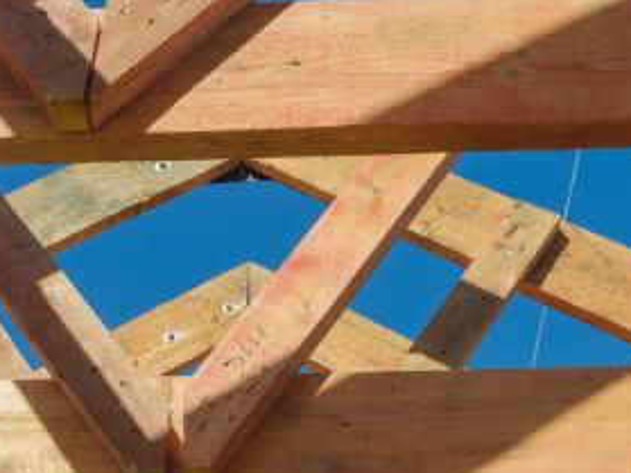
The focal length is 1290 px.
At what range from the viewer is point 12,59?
70.1 inches

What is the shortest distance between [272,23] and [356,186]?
917 millimetres

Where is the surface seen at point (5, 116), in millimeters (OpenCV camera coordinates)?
(-438, -170, 1804)

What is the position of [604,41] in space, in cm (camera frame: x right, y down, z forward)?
(40, -27, 184)

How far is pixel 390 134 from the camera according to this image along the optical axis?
1.79m

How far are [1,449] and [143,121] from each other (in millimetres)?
946

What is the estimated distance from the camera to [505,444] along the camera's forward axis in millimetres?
2468

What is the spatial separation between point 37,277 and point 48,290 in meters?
0.07

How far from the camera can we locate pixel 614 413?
251 centimetres

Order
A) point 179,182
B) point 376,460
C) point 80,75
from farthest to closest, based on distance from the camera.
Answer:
1. point 179,182
2. point 376,460
3. point 80,75

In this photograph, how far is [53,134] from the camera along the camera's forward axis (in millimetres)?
1794

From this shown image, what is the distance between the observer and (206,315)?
572 cm

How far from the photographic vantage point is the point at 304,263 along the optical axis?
8.43 feet

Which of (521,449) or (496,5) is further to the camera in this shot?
(521,449)

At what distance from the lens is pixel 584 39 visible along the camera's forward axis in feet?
6.03

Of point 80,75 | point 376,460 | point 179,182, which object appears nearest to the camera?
point 80,75

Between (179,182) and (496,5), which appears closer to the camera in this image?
(496,5)

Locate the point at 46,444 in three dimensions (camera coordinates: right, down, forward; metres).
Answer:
(-0.52, 0.40, 2.46)

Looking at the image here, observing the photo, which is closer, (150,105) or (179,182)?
(150,105)

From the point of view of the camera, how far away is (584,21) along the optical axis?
6.10 ft

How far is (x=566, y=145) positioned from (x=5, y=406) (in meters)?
1.27

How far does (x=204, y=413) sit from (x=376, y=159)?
740 millimetres

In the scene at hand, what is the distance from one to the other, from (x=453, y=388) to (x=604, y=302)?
190 cm
